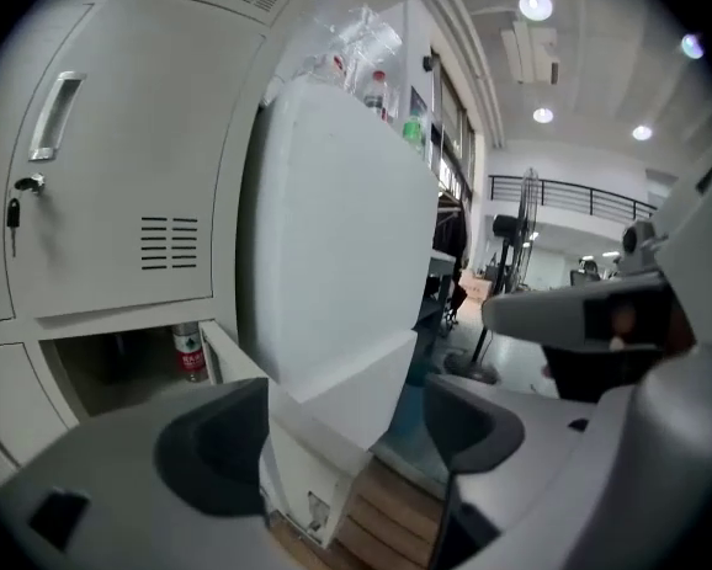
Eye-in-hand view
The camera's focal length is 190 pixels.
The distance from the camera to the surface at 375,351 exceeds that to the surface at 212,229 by 25.2 cm.
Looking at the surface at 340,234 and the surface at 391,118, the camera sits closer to the surface at 340,234.
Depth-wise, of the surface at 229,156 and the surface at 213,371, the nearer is the surface at 229,156.
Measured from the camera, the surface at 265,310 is 25.2 cm away.
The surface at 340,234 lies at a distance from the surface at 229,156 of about 18.9 cm.
